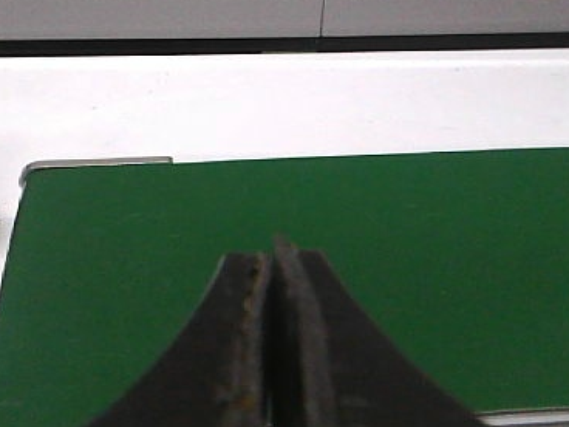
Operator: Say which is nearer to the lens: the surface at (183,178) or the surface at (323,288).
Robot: The surface at (323,288)
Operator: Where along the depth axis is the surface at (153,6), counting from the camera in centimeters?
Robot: Roughly 55.5cm
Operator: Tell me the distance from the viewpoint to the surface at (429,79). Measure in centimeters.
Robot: Roughly 57.3cm
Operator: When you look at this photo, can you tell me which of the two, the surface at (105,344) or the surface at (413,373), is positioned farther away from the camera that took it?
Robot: The surface at (105,344)
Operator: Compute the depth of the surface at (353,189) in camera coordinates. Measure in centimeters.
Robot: Roughly 39.9cm
